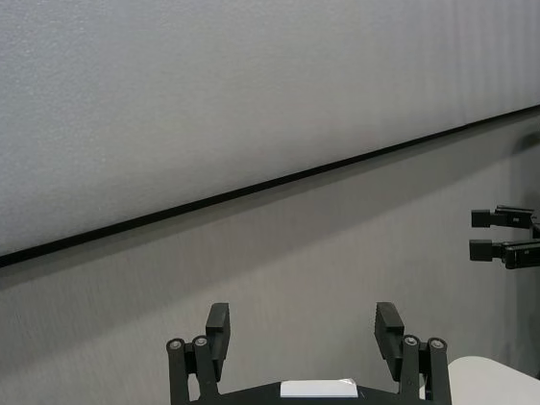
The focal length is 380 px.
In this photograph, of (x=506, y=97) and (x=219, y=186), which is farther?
(x=506, y=97)

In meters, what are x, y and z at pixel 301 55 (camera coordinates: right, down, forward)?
(0.049, -0.231, 0.592)

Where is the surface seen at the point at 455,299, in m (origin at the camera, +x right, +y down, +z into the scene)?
(0.516, 0.269, 1.027)

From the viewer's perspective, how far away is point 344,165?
700 mm

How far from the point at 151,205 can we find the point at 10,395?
0.234 metres

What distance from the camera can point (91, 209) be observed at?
0.407 m

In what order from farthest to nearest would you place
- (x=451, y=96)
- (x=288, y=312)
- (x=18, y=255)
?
(x=451, y=96), (x=288, y=312), (x=18, y=255)

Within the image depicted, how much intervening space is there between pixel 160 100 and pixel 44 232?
0.193 meters

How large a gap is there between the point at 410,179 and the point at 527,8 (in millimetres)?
680

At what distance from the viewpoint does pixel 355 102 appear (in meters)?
0.685

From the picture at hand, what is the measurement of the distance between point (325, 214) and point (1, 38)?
19.78 inches

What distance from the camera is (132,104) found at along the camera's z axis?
431mm

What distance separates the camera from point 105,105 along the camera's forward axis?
413 millimetres

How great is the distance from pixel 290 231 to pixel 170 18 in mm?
350

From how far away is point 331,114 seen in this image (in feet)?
2.121

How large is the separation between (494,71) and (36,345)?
118.1 cm

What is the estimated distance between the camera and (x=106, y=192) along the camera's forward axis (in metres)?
0.416

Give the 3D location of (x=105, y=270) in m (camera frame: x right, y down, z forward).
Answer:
(-0.188, 0.078, 0.433)

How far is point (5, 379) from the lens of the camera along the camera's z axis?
0.376 m

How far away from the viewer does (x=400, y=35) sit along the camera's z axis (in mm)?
740

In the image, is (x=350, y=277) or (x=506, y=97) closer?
(x=350, y=277)

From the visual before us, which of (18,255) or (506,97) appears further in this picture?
(506,97)

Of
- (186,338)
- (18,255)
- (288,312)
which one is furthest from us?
(288,312)
